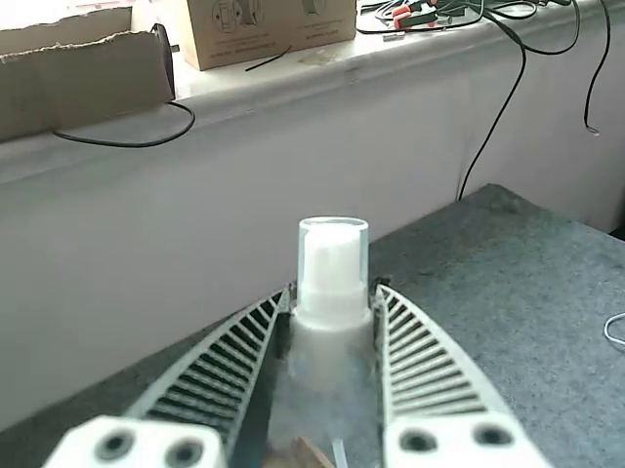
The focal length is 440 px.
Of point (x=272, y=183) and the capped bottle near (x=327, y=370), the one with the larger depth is point (x=272, y=183).
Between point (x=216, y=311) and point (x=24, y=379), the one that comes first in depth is point (x=24, y=379).
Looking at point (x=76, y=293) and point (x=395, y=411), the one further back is point (x=76, y=293).
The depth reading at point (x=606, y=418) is 37.9 cm.
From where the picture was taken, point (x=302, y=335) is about 12.7 cm away.
